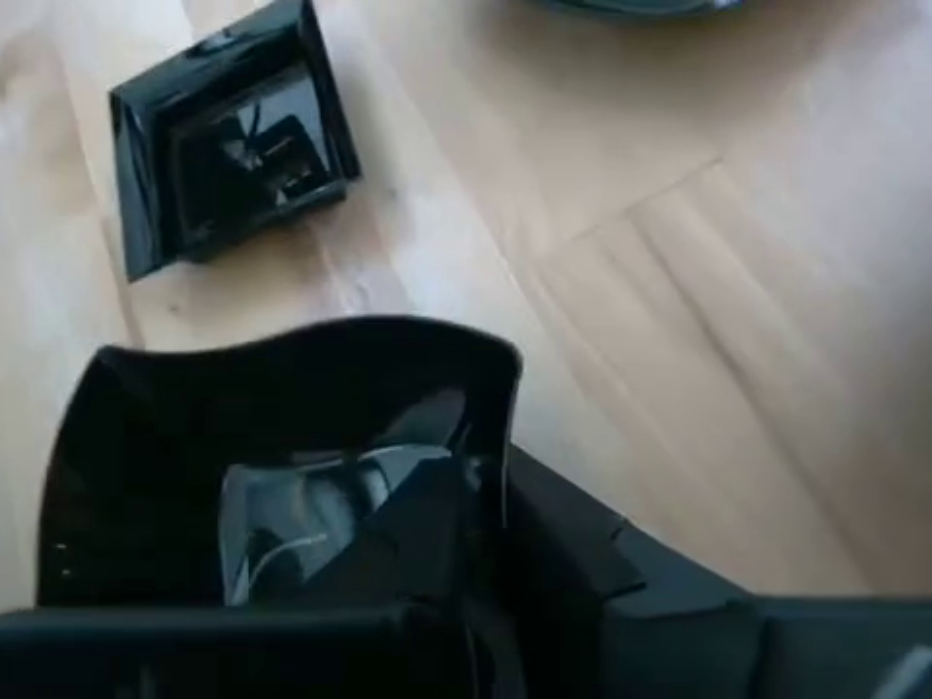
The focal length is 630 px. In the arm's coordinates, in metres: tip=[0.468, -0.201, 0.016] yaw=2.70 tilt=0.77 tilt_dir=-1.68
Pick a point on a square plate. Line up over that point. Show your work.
Square plate: at (233, 134)
Going straight down, the gripper lands at: (485, 481)
Offset right in the image ≈ -0.061 m
Offset up in the image ≈ 0.093 m
Image right, in the arm's axes = (cos(yaw), sin(yaw)) = (cos(2.70), sin(2.70)) = (-0.904, 0.427)
Image up, in the arm's axes = (-sin(yaw), cos(yaw)) = (-0.427, -0.904)
Move = offset right · image right + offset up · image up = -0.061 · (-0.904, 0.427) + 0.093 · (-0.427, -0.904) = (0.015, -0.110) m
Goal = tip + move = (0.468, -0.201) + (0.015, -0.110) = (0.483, -0.311) m
Distance to move = √(0.015² + (-0.110)²) = 0.111 m
Lined up before the move (within 0.02 m)? 0.111 ≥ 0.02, so no
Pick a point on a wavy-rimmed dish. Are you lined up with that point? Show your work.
Wavy-rimmed dish: at (276, 457)
Going straight down, the gripper lands at: (485, 481)
Offset right in the image ≈ -0.039 m
Offset up in the image ≈ 0.005 m
Image right, in the arm's axes = (cos(yaw), sin(yaw)) = (cos(2.70), sin(2.70)) = (-0.904, 0.427)
Image up, in the arm's axes = (-sin(yaw), cos(yaw)) = (-0.427, -0.904)
Move = offset right · image right + offset up · image up = -0.039 · (-0.904, 0.427) + 0.005 · (-0.427, -0.904) = (0.033, -0.021) m
Goal = tip + move = (0.468, -0.201) + (0.033, -0.021) = (0.501, -0.222) m
Distance to move = √(0.033² + (-0.021)²) = 0.039 m
Lined up (within 0.02 m)? 0.039 ≥ 0.02, so no
